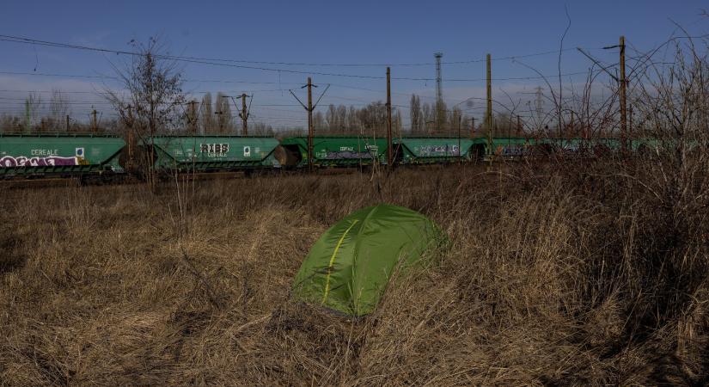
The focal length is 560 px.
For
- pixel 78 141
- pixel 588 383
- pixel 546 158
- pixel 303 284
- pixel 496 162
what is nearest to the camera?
pixel 588 383

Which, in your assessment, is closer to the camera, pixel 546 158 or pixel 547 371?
pixel 547 371

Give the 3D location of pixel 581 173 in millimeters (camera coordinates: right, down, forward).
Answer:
(2849, -254, 7027)

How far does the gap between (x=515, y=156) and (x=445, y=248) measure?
3067mm

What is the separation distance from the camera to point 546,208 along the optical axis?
244 inches

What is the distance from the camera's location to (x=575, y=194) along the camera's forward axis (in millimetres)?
7004

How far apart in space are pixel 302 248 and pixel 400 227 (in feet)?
10.8

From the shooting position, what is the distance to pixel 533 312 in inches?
204

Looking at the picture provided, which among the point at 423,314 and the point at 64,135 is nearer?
the point at 423,314

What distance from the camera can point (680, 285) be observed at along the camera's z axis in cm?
484

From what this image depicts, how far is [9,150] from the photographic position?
20.5 metres

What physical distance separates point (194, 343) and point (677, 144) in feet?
16.1

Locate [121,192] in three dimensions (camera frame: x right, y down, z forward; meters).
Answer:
(-6.79, -0.04, 16.33)

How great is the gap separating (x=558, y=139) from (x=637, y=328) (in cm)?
370

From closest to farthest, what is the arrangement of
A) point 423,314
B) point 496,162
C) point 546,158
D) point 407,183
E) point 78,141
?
point 423,314
point 546,158
point 496,162
point 407,183
point 78,141

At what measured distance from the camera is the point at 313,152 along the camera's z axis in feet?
93.5

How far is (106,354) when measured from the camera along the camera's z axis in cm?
511

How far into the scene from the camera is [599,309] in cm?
491

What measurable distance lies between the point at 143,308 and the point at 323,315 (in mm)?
2343

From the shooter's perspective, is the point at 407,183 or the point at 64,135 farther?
the point at 64,135

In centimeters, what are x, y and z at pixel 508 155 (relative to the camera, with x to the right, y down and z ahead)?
(254, -63, 926)

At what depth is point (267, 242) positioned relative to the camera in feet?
31.1

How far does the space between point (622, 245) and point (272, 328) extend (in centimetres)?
342
